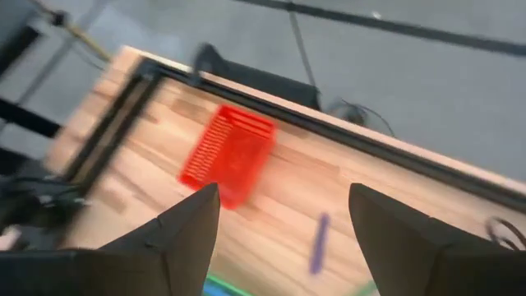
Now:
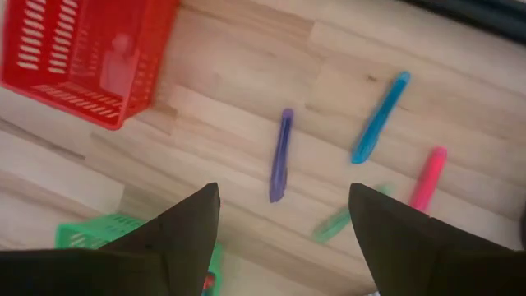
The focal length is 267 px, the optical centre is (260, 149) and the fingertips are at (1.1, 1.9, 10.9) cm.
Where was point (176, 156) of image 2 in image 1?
[254, 237]
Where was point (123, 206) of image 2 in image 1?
[211, 268]
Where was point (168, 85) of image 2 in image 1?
[257, 194]
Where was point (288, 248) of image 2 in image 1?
out of view
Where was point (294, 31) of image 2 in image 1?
[328, 171]
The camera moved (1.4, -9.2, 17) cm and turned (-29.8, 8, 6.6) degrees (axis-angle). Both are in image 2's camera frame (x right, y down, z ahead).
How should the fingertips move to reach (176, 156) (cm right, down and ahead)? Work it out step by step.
Match in image 1: (254, 237)
Lens distortion: small
With the camera's turn undone = (254, 237) rotated by (29.8, -8, -6.6) degrees = (218, 97)
Shift in y = 97 - 156 = -59 px
Pixels from centre = 97 - 149 = -52 px
Depth = (focal length × move down - pixels from centre × move ahead) / shift = (267 × (-9.2) - (-52) × 17) / (-59) = (-2456.4 - (-884)) / (-59) = -1572.4 / (-59) = 26.7 cm
Right of the camera = (x - centre x) × depth / focal length = (176 - 260) × 26.7 / 267 = -8.4 cm
Down from the camera = (y - centre y) × depth / focal length = (156 - 149) × 26.7 / 267 = 0.7 cm
From the fingertips = (right, down, depth) - fingertips = (-8.4, 0.7, 26.7) - (1.1, 1.9, 10.9) = (-9.5, -1.2, 15.8) cm
Between the fingers? no
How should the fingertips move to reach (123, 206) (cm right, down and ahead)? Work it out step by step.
Match in image 1: (211, 268)
Lens distortion: small
With the camera's turn undone = (211, 268) rotated by (29.8, -8, -6.6) degrees = (182, 130)
Shift in y = 130 - 206 = -76 px
Pixels from centre = 130 - 149 = -19 px
Depth = (focal length × move down - pixels from centre × move ahead) / shift = (267 × (-9.2) - (-19) × 17) / (-76) = (-2456.4 - (-323)) / (-76) = -2133.4 / (-76) = 28.1 cm
Right of the camera ≈ -14.5 cm
Down from the camera ≈ 6.1 cm
From the fingertips = (right, down, depth) - fingertips = (-14.5, 6.1, 28.1) - (1.1, 1.9, 10.9) = (-15.6, 4.2, 17.2) cm
Between the fingers? no
